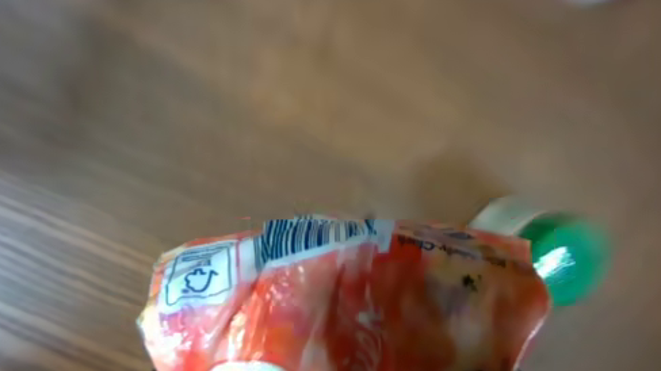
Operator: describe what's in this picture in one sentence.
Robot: a shiny red packet with printing on it sits at the bottom of the view, next to a blurry rounded green thing, over a brown wood-look surface.
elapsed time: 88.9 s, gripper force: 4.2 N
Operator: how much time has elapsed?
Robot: 88.9 s
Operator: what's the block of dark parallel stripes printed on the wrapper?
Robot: a barcode
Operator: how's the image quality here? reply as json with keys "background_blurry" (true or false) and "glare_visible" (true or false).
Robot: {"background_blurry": true, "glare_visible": true}
Operator: Checking: how far is the barcode @ (309,236) from my camera right now, in inches?
Robot: 2.8in.
